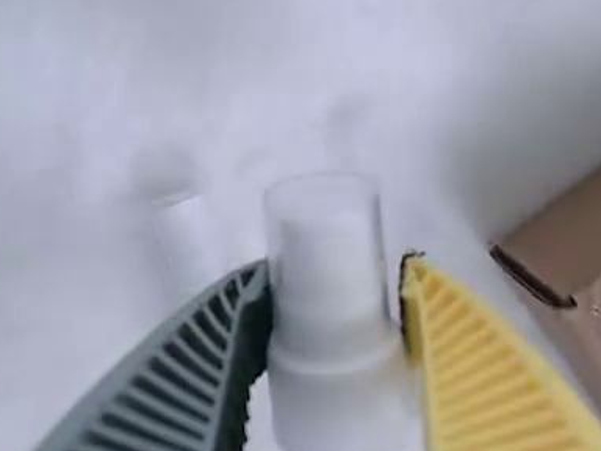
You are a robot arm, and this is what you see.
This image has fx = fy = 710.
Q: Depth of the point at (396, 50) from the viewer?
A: About 173 millimeters.
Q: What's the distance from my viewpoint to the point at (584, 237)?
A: About 180 millimeters.
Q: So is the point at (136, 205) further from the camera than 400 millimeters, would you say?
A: Nope.
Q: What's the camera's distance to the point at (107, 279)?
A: About 186 millimeters.
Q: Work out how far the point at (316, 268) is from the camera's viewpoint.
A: About 116 millimeters.
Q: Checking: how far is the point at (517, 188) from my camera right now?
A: About 185 millimeters.
